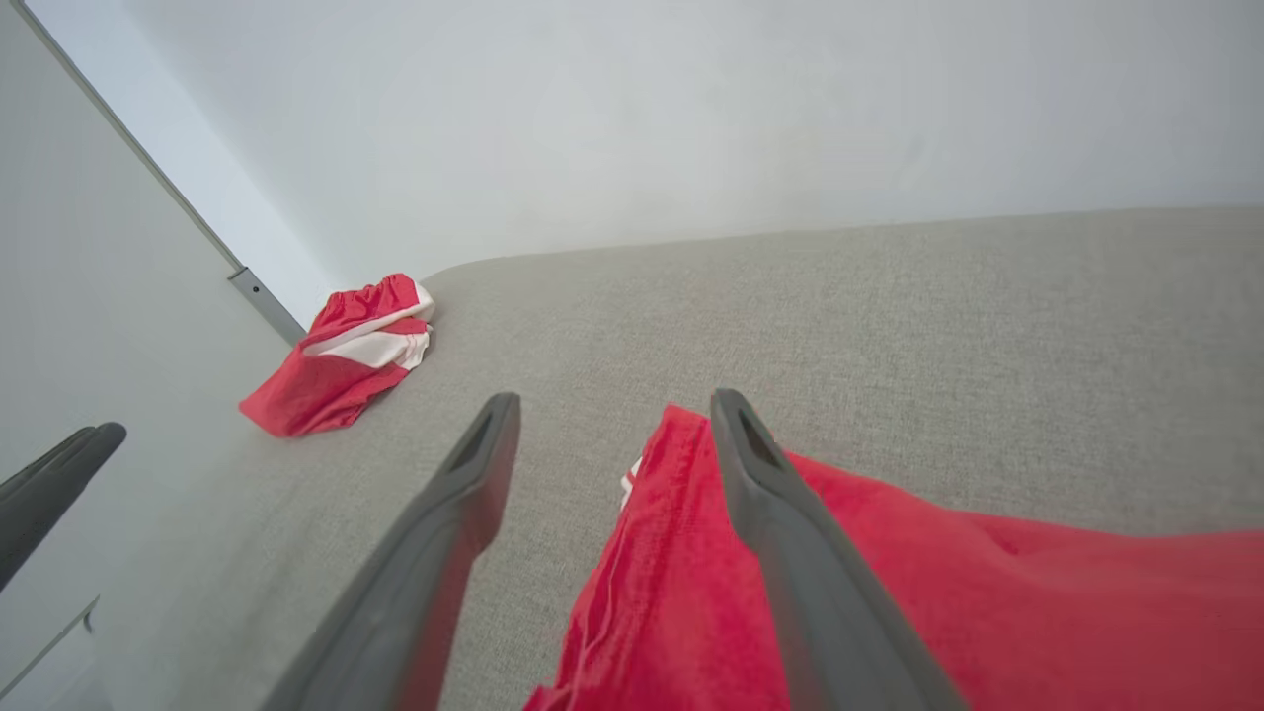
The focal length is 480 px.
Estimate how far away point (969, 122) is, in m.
0.392
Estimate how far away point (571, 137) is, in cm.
56.6
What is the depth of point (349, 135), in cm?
73.1
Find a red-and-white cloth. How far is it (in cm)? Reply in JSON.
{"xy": [357, 354], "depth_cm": 36.5}
